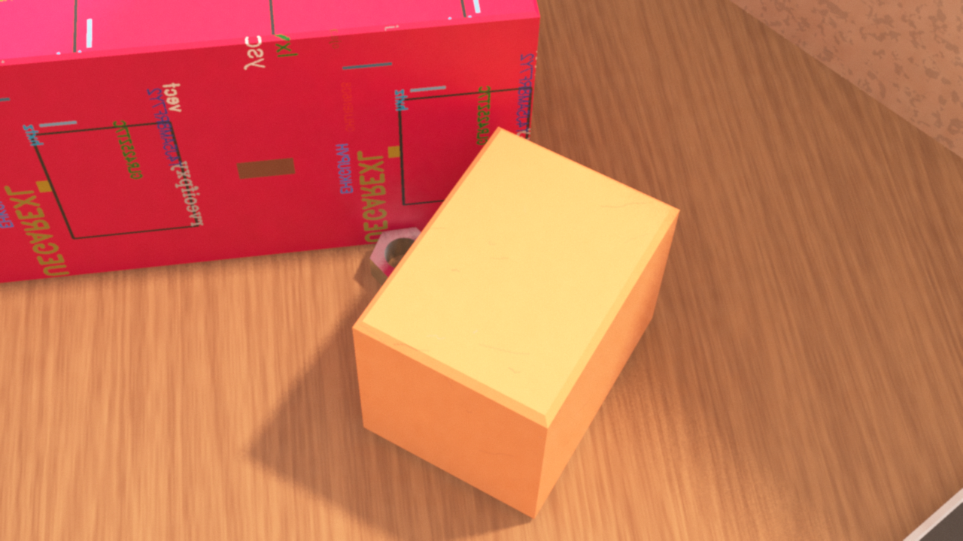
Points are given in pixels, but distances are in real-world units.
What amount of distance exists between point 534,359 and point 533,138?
9.4cm

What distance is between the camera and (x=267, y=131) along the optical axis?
10.29 inches

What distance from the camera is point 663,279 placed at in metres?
0.30

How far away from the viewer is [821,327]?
291 millimetres

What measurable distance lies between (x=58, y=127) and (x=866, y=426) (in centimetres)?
17.2

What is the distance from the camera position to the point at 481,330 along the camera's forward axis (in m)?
0.24

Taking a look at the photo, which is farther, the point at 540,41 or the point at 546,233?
the point at 540,41

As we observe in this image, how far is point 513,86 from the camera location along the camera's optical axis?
0.26 metres

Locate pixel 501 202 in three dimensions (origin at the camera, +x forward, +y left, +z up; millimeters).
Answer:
(254, -4, 13)

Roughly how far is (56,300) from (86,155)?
0.04 m

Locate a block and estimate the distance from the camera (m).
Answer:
(511, 318), 0.240 m

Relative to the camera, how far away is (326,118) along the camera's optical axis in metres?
0.26

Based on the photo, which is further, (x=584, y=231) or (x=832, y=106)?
(x=832, y=106)

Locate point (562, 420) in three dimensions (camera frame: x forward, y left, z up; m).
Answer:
(0.241, -0.015, -0.027)

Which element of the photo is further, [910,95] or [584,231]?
[910,95]

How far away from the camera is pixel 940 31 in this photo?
0.30m

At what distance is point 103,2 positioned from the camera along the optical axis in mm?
244

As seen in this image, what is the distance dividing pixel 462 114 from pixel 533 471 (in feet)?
0.23
